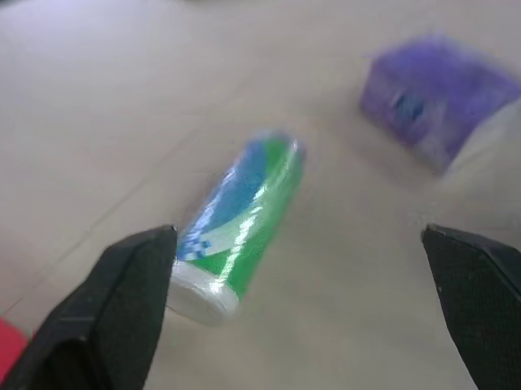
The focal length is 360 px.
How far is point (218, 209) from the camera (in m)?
0.218
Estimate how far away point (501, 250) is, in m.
0.074
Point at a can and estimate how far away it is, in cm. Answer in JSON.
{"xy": [242, 224], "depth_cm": 21.2}
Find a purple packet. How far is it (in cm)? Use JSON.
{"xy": [434, 95], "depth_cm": 27.4}
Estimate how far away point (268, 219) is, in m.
0.223
